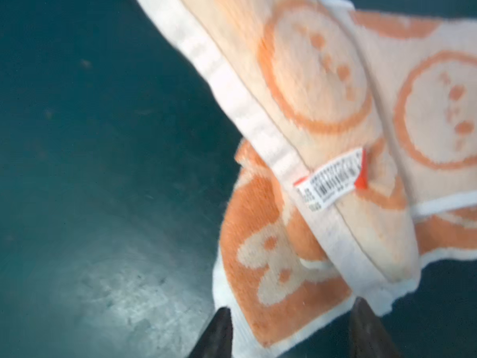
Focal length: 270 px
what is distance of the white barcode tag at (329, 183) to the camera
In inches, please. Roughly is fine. 4
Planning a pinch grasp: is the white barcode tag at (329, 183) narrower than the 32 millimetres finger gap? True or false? true
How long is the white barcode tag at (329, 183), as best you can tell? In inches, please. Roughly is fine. 1
